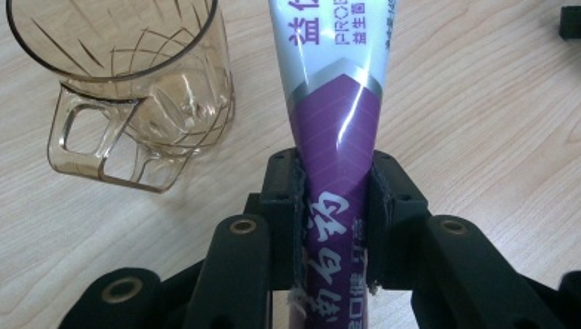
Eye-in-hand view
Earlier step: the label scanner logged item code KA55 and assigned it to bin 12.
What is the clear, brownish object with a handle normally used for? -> Holding drinks or water
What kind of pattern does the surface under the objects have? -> It has a light wood-grain pattern.
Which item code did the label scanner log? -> KA55
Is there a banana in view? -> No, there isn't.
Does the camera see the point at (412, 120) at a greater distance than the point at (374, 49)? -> yes
